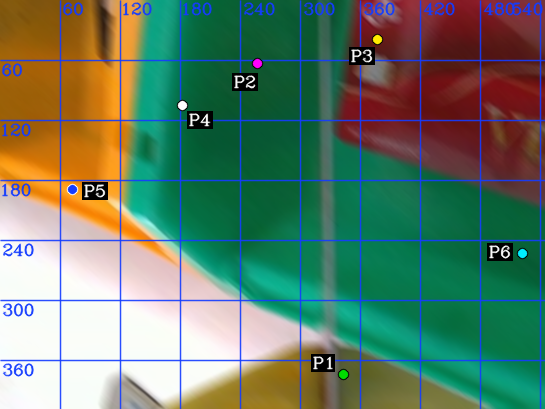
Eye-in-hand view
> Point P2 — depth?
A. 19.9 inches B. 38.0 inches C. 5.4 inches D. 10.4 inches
C
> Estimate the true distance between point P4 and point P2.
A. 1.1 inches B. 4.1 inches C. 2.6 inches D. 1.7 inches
A
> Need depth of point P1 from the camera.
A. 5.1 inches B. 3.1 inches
B
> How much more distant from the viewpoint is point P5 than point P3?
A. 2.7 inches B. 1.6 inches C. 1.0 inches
B
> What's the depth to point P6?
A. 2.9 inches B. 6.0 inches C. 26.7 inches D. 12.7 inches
B
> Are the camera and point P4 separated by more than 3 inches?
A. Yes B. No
A
